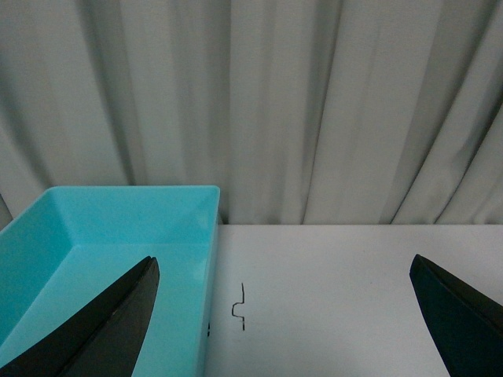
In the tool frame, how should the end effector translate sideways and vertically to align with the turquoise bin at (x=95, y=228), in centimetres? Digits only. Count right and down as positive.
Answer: [-24.4, 21.2]
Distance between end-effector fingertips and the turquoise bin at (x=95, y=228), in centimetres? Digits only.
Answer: 44.4
